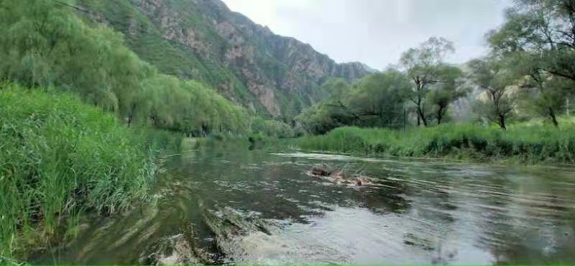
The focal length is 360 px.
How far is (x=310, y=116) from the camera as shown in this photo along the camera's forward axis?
74.2m

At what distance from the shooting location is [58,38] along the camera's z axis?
20.0 metres

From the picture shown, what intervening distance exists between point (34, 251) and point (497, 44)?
3418 centimetres

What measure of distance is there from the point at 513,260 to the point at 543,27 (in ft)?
94.9

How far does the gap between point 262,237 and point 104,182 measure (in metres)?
3.39

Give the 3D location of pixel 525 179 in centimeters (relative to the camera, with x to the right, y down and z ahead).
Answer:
(951, 185, 1425)

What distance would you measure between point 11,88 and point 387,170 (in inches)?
607

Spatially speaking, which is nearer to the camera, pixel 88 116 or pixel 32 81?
pixel 88 116

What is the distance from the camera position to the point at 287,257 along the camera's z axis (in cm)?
520

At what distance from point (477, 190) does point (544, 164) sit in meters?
12.7

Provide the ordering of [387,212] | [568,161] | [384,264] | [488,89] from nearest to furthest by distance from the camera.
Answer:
[384,264] < [387,212] < [568,161] < [488,89]

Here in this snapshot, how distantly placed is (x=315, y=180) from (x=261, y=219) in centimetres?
677

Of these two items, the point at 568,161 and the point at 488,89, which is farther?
the point at 488,89

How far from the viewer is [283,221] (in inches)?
291

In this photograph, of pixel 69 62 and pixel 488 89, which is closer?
pixel 69 62

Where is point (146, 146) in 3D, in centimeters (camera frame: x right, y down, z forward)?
(-616, 58, 1566)

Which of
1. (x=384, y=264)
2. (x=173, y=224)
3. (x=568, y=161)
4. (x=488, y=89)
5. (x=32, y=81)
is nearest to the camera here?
(x=384, y=264)

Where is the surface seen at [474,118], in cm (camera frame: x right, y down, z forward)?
(2530, -199, 4822)

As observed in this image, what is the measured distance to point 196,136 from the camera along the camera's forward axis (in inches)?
2520

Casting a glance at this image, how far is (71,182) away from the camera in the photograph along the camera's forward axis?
19.9 feet

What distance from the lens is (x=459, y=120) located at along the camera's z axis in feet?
175

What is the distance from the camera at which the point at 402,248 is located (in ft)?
18.6

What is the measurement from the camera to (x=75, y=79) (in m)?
21.2
